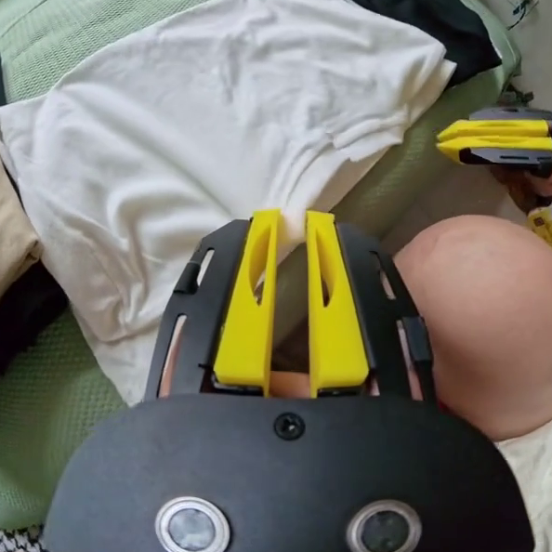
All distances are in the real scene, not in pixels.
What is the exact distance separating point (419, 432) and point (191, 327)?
67mm

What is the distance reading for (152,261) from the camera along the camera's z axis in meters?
0.22

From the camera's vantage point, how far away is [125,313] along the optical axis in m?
0.21

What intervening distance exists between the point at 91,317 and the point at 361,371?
0.735 ft

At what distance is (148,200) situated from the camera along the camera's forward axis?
217 mm

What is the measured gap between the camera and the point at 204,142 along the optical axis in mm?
218

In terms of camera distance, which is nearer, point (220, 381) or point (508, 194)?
point (220, 381)

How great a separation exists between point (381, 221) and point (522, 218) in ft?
4.48

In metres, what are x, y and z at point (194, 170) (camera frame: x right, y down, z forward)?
(-0.075, -0.093, 0.218)

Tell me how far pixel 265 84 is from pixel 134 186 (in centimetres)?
17.3

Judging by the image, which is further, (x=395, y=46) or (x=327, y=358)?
(x=395, y=46)

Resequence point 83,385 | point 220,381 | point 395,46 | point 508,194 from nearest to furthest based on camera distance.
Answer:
point 220,381, point 83,385, point 395,46, point 508,194

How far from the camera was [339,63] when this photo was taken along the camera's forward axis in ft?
0.81

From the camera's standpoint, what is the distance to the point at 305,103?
0.760 ft

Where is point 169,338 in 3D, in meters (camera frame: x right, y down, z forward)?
(-0.032, 0.020, 0.076)

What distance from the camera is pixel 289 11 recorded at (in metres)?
0.25

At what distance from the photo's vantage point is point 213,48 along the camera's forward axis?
0.23 metres

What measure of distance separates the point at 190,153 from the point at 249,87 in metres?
0.10

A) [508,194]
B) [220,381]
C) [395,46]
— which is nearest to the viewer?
[220,381]

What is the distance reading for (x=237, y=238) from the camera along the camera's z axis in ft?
0.34

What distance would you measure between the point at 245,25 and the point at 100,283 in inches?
14.13

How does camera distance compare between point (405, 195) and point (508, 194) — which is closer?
point (405, 195)

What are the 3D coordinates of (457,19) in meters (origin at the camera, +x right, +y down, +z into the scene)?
(0.303, -0.410, 0.223)
